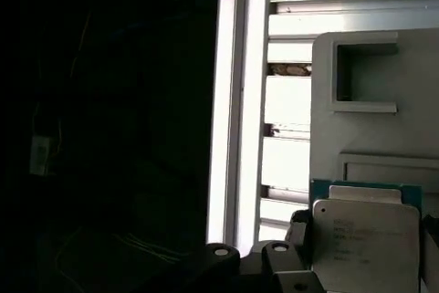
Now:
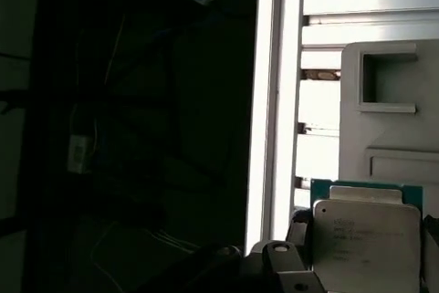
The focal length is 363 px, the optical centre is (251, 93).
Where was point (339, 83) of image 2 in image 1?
[309, 79]
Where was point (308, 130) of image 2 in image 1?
[275, 131]
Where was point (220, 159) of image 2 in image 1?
[191, 159]
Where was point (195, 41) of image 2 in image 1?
[165, 37]
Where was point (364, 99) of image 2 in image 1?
[338, 97]
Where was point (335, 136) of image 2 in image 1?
[306, 139]
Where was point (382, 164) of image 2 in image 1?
[358, 171]
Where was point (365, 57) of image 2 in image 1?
[339, 48]
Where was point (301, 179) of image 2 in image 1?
[268, 187]
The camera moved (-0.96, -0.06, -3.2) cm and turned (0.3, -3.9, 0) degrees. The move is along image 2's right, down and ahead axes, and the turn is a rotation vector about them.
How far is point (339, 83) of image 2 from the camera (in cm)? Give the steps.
Match in image 1: (309, 79)
Lens distortion: small
With the camera's turn undone = (309, 79) rotated by (-0.3, 3.9, 0) degrees = (335, 81)
Shift in x = 335 - 339 = -4 px, too small to triangulate
Depth by eye ≈ 25.2 cm
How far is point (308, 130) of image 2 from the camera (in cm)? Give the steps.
Match in image 1: (275, 131)
Lens distortion: small
With the camera's turn undone = (275, 131) rotated by (-0.3, 3.9, 0) degrees = (300, 133)
Shift in x = 300 - 308 = -8 px, too small to triangulate
Depth by eye ≈ 26.2 cm
